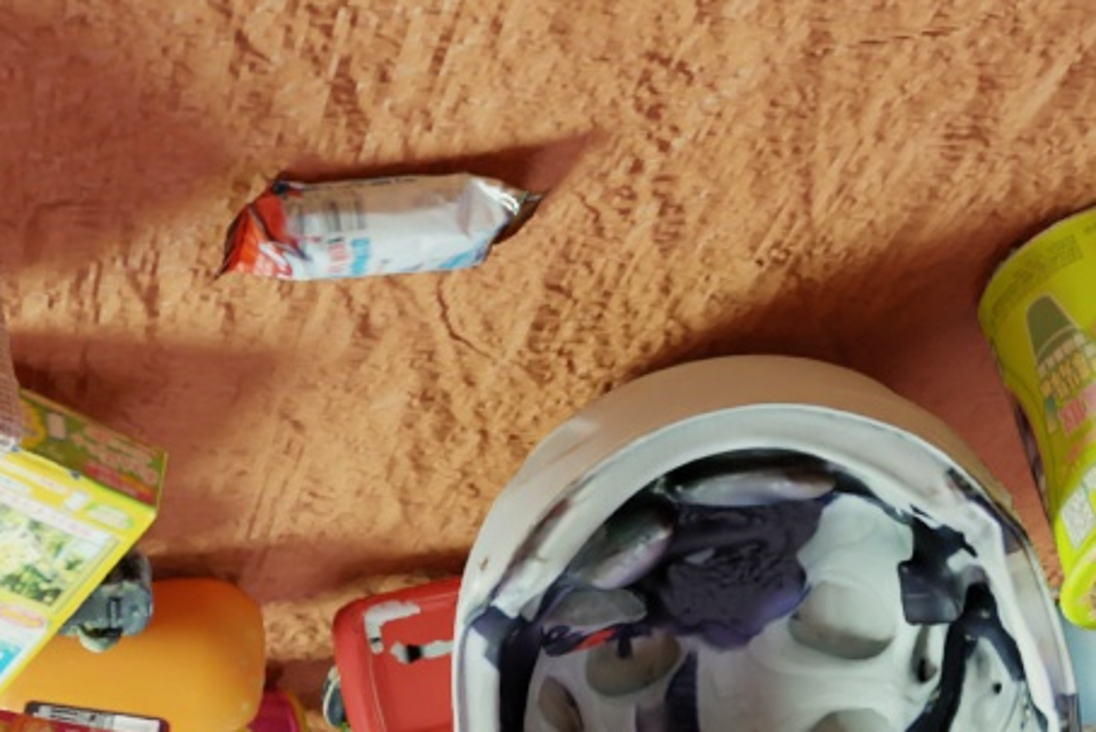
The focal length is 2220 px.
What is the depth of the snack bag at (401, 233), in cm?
68.0
